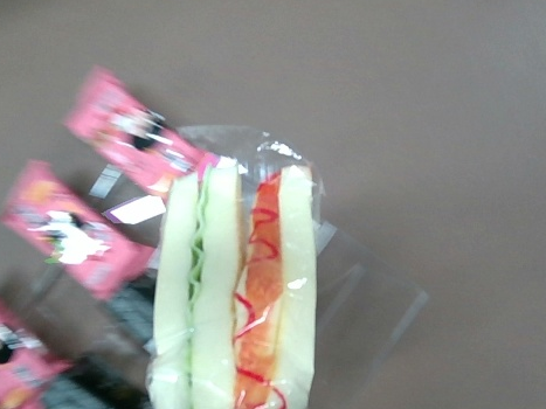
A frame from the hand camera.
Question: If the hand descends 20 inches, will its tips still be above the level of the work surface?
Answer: no

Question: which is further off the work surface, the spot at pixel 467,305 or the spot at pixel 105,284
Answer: the spot at pixel 105,284

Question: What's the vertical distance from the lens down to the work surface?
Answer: 16.5 inches

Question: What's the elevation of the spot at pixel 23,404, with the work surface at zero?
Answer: 2.4 inches

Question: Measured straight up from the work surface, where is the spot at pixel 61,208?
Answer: 2.6 inches

